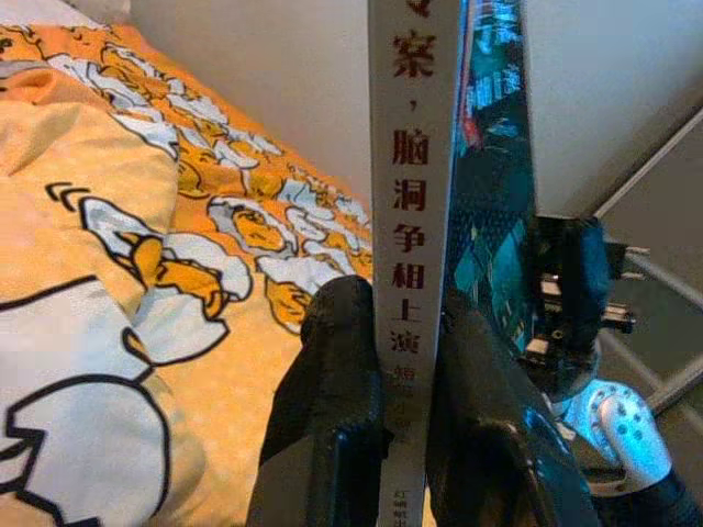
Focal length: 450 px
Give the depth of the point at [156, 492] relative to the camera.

12.3 in

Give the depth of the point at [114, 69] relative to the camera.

36.8 in

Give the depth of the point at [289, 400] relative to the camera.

2.5 in

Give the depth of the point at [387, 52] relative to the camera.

2.3 in

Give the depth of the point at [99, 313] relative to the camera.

13.9 in

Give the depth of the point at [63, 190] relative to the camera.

17.4 in

